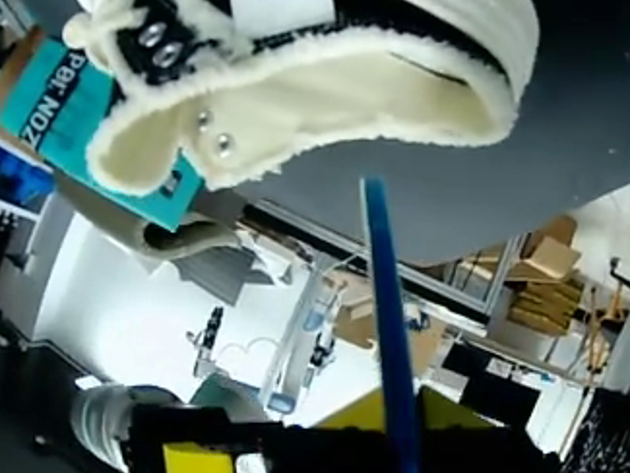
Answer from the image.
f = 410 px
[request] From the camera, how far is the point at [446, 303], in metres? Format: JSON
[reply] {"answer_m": 1.36}
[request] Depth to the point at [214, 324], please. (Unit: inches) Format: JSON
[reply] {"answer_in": 75}
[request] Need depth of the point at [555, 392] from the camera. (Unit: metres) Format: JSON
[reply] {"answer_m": 2.81}
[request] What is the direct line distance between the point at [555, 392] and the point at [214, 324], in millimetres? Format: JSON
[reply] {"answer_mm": 2780}
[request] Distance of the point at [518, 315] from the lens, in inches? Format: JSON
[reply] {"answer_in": 107}
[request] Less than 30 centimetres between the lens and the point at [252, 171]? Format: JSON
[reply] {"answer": true}
